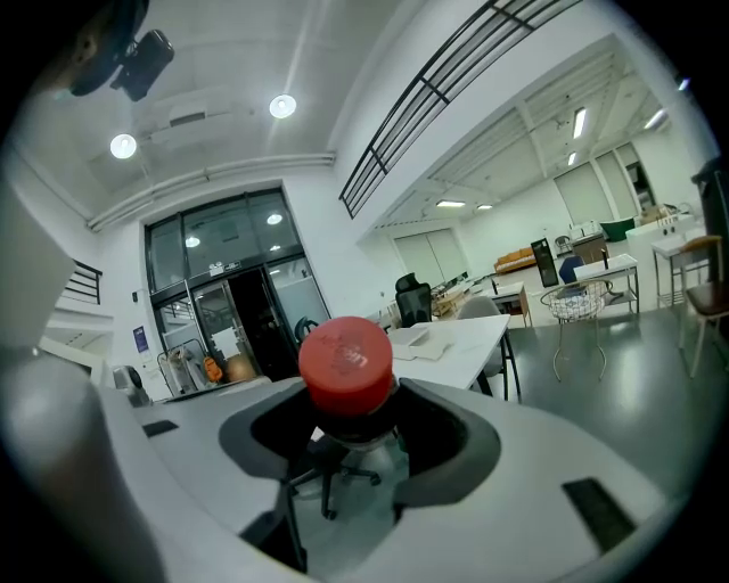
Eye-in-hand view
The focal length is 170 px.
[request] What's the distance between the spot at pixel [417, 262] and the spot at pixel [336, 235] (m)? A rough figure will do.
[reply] Approx. 2.55m.
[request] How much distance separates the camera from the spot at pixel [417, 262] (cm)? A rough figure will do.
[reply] Approx. 494cm.
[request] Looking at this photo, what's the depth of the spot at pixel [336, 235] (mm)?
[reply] Approx. 3775mm.
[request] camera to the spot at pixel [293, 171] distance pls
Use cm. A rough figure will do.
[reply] Approx. 354cm.
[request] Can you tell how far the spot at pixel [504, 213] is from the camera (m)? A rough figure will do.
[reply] Approx. 4.45m.
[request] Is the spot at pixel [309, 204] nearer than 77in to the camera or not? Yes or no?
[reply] No.
